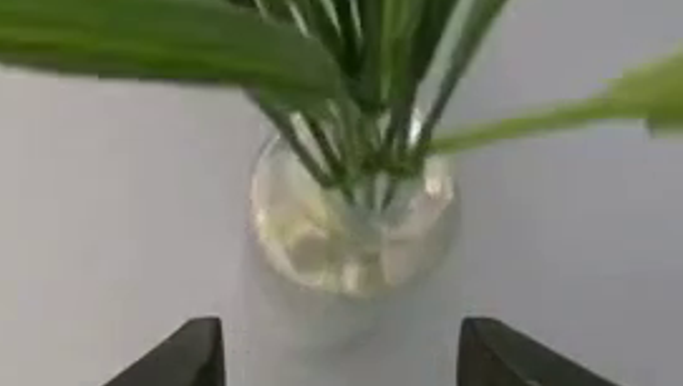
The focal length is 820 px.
Q: Guess how far the spot at pixel (651, 334) is from the lens.
A: 30.9 cm
Q: Hey, which is nearer the camera, the spot at pixel (18, 346) or the spot at pixel (510, 46)?
A: the spot at pixel (18, 346)
Q: Give the 3D distance separating the spot at pixel (651, 334) and the spot at pixel (414, 309).
A: 8.9 cm
Q: Compute the depth of the spot at pixel (28, 114) in camera coordinates.
A: 29.8 cm
Q: I need the actual distance from the spot at pixel (575, 339) to the spot at pixel (510, 46), not the on-screen one.
A: 11.8 cm
Q: What distance is the spot at pixel (575, 339) from the camera at?
A: 30.4 cm
Q: Depth of the spot at pixel (580, 362) from the viewer?
A: 30.2 cm
